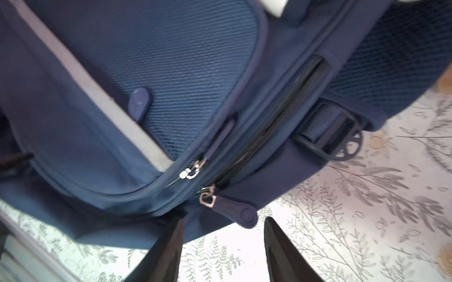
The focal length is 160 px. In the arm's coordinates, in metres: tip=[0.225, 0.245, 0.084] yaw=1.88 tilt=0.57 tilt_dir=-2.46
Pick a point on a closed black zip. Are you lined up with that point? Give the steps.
Closed black zip: pixel (276, 117)
Going straight down, the gripper lands at: (226, 216)
Offset right in the image ≈ 0.033 m
Offset up in the image ≈ 0.060 m
Image right, in the arm's axes = (cos(yaw), sin(yaw)) = (cos(1.88), sin(1.88)) = (-0.304, 0.953)
Image up, in the arm's axes = (-sin(yaw), cos(yaw)) = (-0.953, -0.304)
Move = offset right × image right + offset up × image up = 0.033 × (-0.304, 0.953) + 0.060 × (-0.953, -0.304) = (-0.067, 0.013) m
Target = tip + move = (0.225, 0.245) + (-0.067, 0.013) = (0.158, 0.258) m
Distance to move = √((-0.067)² + 0.013²) = 0.068 m
Lined up (within 0.02 m)? 0.068 ≥ 0.02, so no
